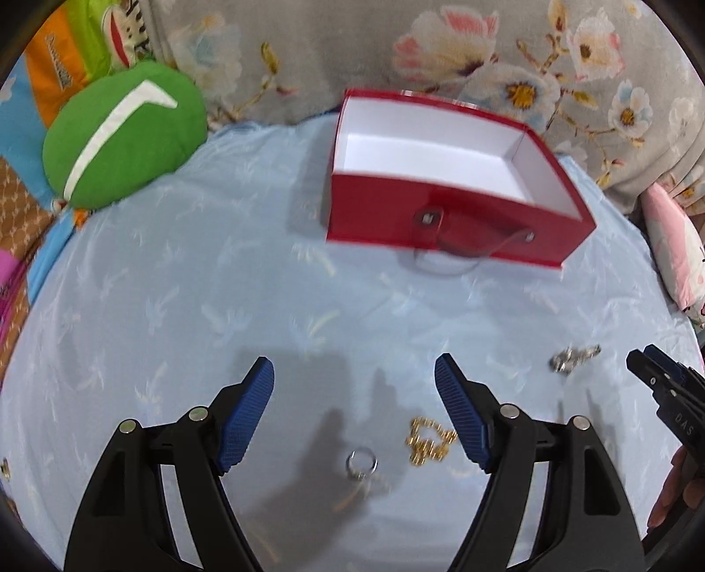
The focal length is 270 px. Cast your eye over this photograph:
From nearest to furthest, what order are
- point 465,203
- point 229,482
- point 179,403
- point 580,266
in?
point 229,482 → point 179,403 → point 465,203 → point 580,266

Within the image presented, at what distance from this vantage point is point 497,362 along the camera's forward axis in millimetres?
216

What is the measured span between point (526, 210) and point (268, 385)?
0.275 meters

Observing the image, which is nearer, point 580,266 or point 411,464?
point 411,464

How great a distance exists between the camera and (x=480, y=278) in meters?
0.278

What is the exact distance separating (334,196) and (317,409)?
18.5 centimetres

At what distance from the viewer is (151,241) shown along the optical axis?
0.279m

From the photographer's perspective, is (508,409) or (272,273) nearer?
(508,409)

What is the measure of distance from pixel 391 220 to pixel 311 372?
163 millimetres

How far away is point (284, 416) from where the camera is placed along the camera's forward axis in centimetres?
17.9

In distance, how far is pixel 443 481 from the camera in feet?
0.501

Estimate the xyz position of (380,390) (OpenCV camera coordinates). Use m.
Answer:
(0.022, 0.080, 0.198)

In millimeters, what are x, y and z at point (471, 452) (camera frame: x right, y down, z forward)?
(38, 53, 68)

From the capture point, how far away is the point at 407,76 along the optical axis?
0.374 metres

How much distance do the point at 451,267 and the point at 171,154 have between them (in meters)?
0.518

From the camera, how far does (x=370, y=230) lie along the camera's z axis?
281 millimetres

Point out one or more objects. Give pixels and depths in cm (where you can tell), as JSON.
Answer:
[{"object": "gold chain", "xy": [429, 440]}, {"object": "silver ring", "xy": [361, 463]}, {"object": "red box", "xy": [445, 220], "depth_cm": 25.6}]

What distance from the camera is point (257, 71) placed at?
363 millimetres
